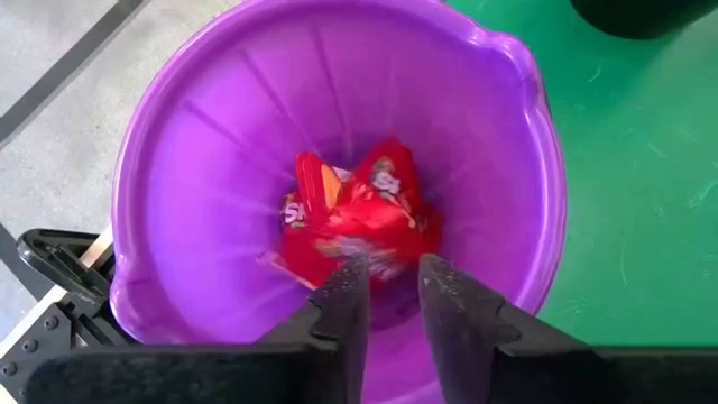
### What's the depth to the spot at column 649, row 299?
approx. 243 millimeters

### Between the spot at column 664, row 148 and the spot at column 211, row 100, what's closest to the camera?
the spot at column 211, row 100

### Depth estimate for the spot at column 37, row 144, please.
approx. 1214 millimeters

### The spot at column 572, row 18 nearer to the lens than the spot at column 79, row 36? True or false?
true

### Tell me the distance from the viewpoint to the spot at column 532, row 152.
approx. 133 millimeters

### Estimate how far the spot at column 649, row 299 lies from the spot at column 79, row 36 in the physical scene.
approx. 1708 millimeters

